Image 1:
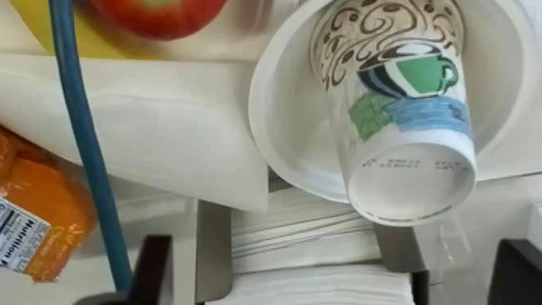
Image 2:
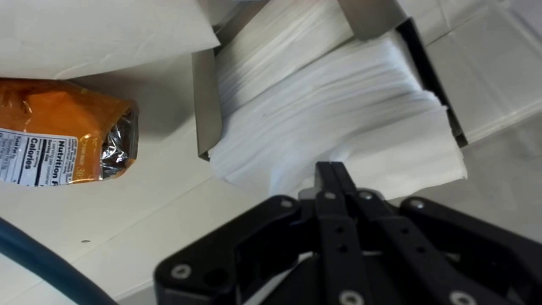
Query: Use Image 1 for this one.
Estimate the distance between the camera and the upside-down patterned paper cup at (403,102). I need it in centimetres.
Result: about 28.6 centimeters
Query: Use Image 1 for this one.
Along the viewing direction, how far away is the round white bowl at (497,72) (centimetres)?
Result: about 33.9 centimeters
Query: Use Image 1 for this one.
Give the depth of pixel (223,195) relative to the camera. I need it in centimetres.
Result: about 35.3 centimeters
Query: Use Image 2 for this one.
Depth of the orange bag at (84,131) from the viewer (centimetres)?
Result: about 22.8 centimeters
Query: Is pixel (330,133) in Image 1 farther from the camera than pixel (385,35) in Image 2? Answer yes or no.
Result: yes
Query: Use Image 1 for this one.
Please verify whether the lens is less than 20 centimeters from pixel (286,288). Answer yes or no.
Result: no
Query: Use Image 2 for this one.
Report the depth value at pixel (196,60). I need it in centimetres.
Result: about 23.0 centimeters
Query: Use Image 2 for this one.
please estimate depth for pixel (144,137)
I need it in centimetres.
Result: about 33.8 centimeters
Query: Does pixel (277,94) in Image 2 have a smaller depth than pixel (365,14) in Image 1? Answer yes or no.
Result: yes
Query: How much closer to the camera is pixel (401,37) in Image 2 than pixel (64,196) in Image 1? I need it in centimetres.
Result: 22.2 centimeters
